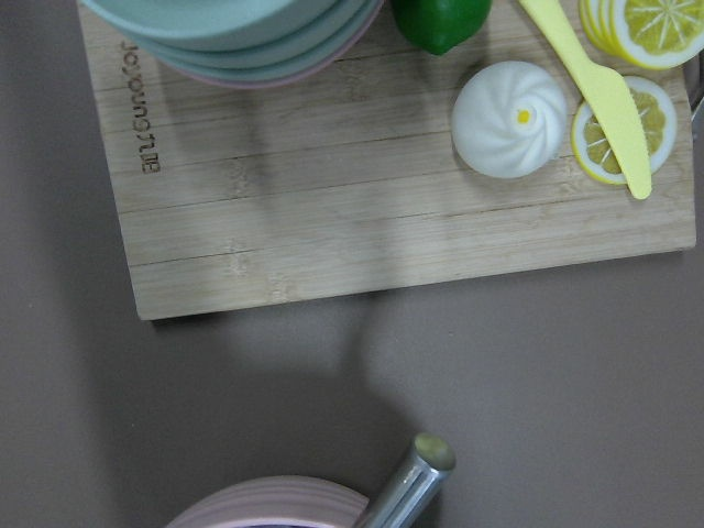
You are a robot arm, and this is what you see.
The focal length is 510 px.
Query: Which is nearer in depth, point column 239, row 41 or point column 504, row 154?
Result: point column 239, row 41
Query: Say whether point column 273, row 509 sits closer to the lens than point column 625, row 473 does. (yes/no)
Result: yes
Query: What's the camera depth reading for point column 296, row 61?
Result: 205 mm
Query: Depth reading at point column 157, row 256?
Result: 297 mm
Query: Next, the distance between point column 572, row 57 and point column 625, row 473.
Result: 265 mm
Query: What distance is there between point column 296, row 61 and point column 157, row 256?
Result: 151 mm
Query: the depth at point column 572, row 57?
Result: 277 mm
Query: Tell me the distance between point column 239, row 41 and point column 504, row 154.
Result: 148 mm
